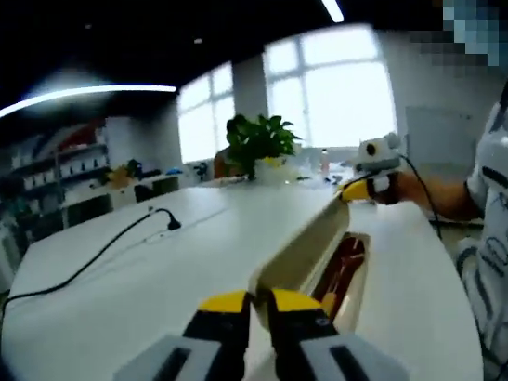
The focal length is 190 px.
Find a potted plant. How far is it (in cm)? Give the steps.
Position in the image: (267, 139)
Edges: (228, 157), (289, 122)
Size in the image = √((289 − 228)² + (157 − 122)²) = 70 px
True size ≈ 37.1 cm
Distance from the camera = focal length × true size ÷ size in the image = 190 × 37.1 ÷ 70 = 100.7 cm
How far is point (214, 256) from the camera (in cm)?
32.4
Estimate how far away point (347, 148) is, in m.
2.202
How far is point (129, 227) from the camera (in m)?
0.361
